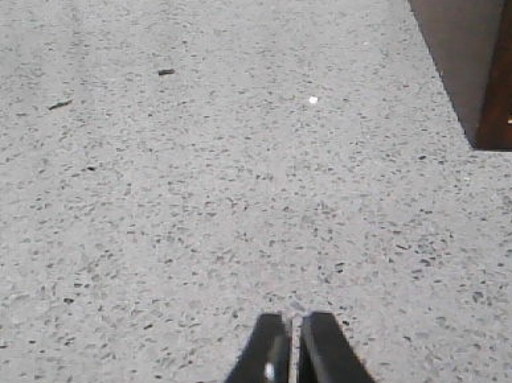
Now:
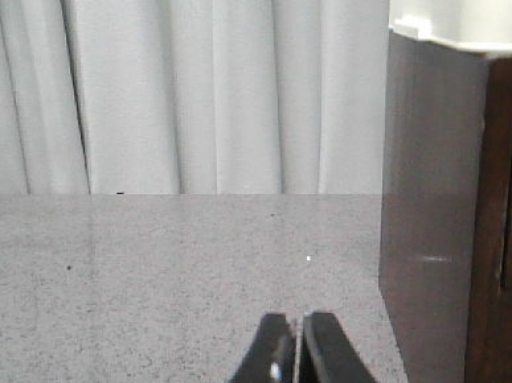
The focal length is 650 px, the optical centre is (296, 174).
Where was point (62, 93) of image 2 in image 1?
out of view
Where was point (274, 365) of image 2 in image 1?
on the gripper
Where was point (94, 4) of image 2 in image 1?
out of view
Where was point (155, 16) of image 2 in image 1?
out of view
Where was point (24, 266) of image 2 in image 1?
out of view
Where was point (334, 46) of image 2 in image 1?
out of view
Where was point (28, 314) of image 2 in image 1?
out of view
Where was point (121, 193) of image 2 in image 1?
out of view
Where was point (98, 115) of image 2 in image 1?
out of view
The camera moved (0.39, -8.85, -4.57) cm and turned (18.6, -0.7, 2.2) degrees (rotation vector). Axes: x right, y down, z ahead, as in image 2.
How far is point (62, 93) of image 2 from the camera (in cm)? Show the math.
Same point in image 1: out of view, so can't triangulate
Estimated depth: about 75.3 cm
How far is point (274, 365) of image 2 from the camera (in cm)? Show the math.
Same point in image 1: it moves with the camera, so can't triangulate
Estimated depth: about 9.1 cm
